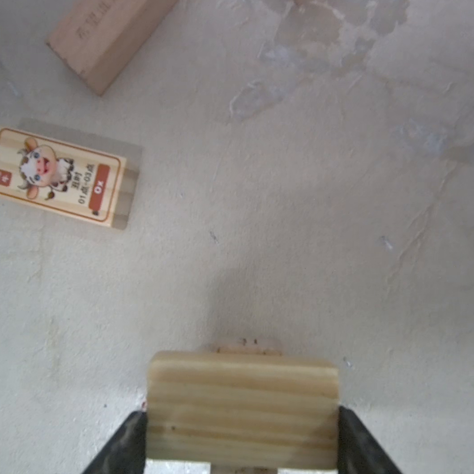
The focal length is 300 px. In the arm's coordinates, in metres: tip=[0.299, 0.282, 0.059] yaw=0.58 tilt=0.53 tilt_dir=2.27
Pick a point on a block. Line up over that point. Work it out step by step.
Block: pixel (100, 34)
Going straight down, the gripper lands at: (237, 433)
Offset right in the image: about -0.060 m
Offset up in the image: about 0.144 m
Image right, in the arm's axes = (cos(yaw), sin(yaw)) = (cos(0.58), sin(0.58)) = (0.836, 0.548)
Image up, in the arm's axes = (-sin(yaw), cos(yaw)) = (-0.548, 0.836)
Move = offset right * image right + offset up * image up = -0.060 * (0.836, 0.548) + 0.144 * (-0.548, 0.836) = (-0.129, 0.088) m
New position = tip + move = (0.299, 0.282) + (-0.129, 0.088) = (0.170, 0.370) m
Distance to move = sqrt((-0.129)^2 + 0.088^2) = 0.156 m
Lined up to begin with (within 0.02 m)? 0.156 >= 0.02, so no
